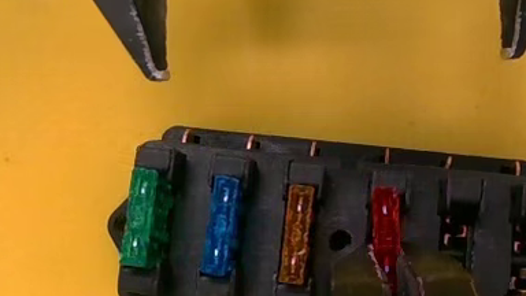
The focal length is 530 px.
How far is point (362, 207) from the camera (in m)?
0.119
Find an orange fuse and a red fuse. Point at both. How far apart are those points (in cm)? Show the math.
Orange fuse: pixel (297, 233), depth ≈ 11.5 cm
Red fuse: pixel (384, 219), depth ≈ 11.1 cm
Offset across the image ≈ 1.9 cm
Depth offset = 11.5 - 11.1 = 0.4 cm
Total distance = √(offset across the image² + depth offset²) = √(1.9² + 0.4²) = 1.9 cm
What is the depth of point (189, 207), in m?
0.120
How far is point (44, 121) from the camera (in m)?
0.143
